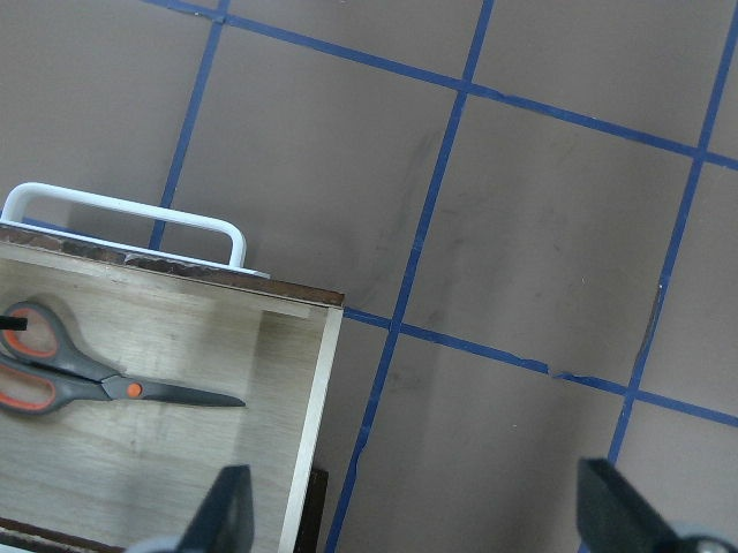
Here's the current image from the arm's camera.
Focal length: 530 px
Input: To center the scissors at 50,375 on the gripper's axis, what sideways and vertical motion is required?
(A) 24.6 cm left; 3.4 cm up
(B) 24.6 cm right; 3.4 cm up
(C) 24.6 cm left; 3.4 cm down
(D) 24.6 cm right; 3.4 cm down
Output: (C)
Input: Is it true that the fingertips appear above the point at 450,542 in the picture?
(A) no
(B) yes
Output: (B)
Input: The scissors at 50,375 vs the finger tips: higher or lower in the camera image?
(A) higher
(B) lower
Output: (A)
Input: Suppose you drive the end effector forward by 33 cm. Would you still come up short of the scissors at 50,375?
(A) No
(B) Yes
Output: (A)
